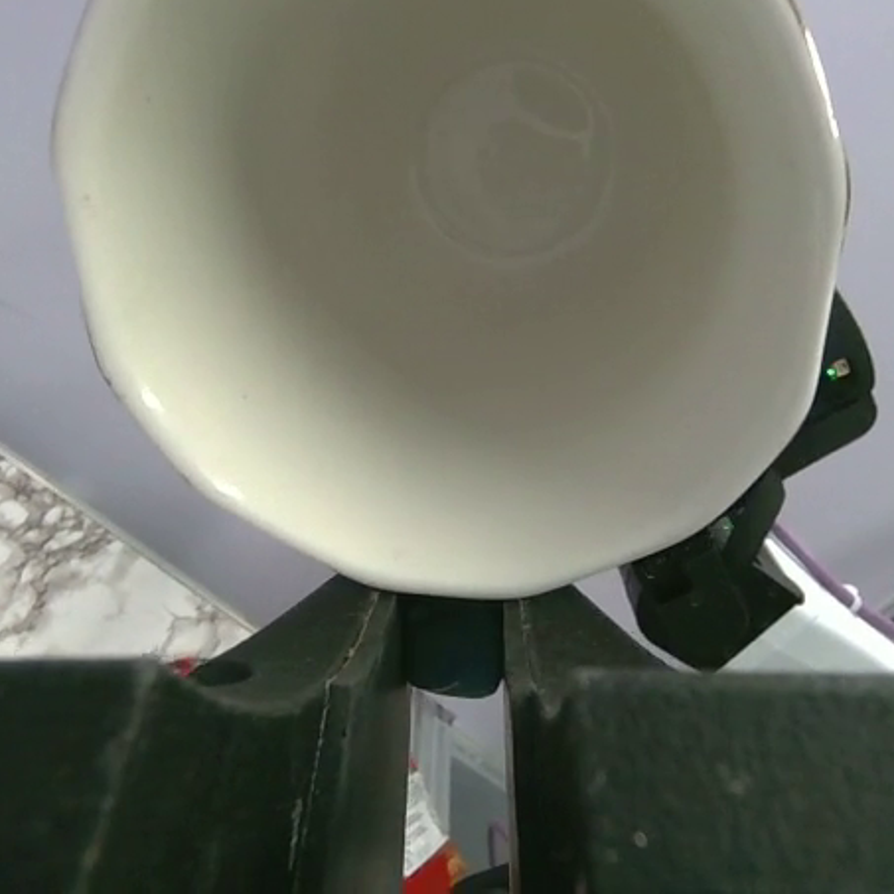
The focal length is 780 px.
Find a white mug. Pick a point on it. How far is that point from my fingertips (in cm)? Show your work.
Where the fingertips would meet: at (461, 527), depth: about 14.9 cm
White mug: at (456, 233), depth: about 12.5 cm
Ahead = object depth - fingertip depth = 12.5 - 14.9 = -2.4 cm
Right of the fingertips: about 0.0 cm
Down from the fingertips: about -5.1 cm
Total distance = sqrt(ahead^2 + right^2 + down^2) = sqrt((-2.4)^2 + 0.0^2 + (-5.1)^2) = 5.6 cm
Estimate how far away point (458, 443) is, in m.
0.112
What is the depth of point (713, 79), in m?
0.094
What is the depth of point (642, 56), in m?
0.100
